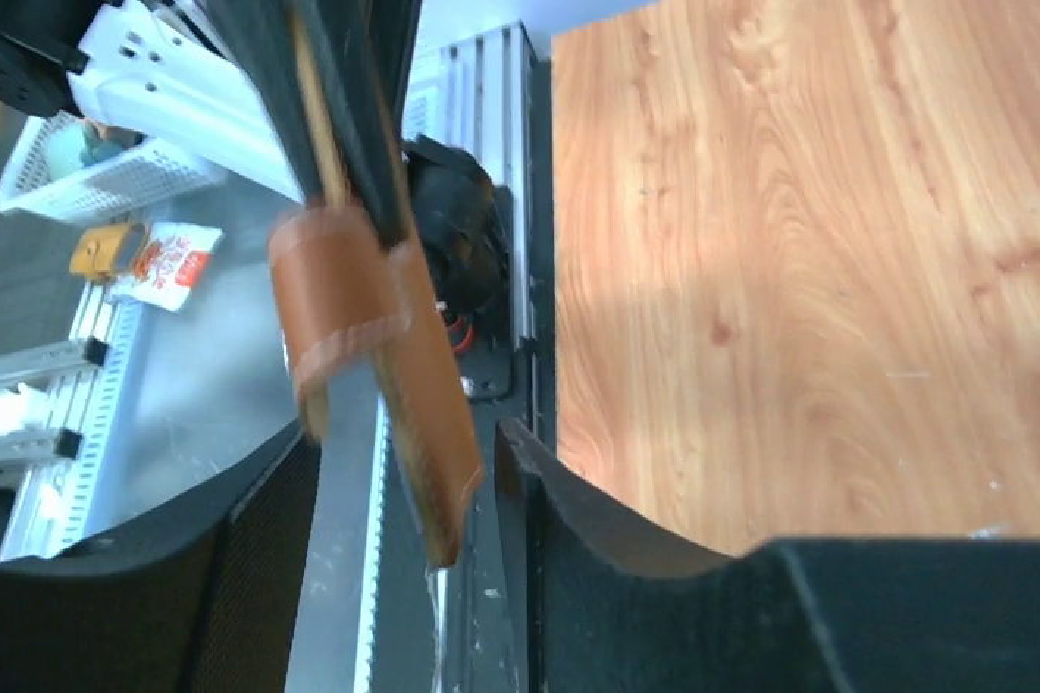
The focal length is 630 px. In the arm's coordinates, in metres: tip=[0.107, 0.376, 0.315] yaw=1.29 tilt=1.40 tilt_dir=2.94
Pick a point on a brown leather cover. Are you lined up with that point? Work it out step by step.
Brown leather cover: at (354, 294)
Where the gripper would land if it went straight down: (625, 602)
Gap right in the image ≈ 0.021 m, after correcting for the viewing angle (in raw pixels, the point is left of the landing spot)
Gap up in the image ≈ -0.005 m, after correcting for the viewing angle (in raw pixels, the point is above the landing spot)
Image right, in the arm's axes = (cos(yaw), sin(yaw)) = (cos(1.29), sin(1.29)) = (0.277, 0.961)
Image up, in the arm's axes = (-sin(yaw), cos(yaw)) = (-0.961, 0.277)
Move = gap right × image right + gap up × image up = 0.021 × (0.277, 0.961) + (-0.005) × (-0.961, 0.277) = (0.011, 0.019) m
New position = tip + move = (0.107, 0.376) + (0.011, 0.019) = (0.118, 0.395) m
Distance to move = √(0.011² + 0.019²) = 0.022 m
Lined up (within 0.02 m)? 0.022 ≥ 0.02, so no
